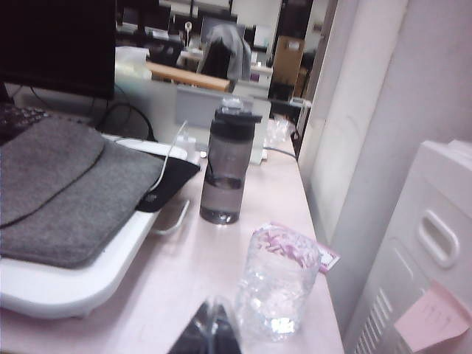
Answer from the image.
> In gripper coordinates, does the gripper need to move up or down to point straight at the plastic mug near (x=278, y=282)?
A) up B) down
B)
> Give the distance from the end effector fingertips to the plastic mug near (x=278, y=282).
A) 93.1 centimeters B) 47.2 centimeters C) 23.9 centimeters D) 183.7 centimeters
C)
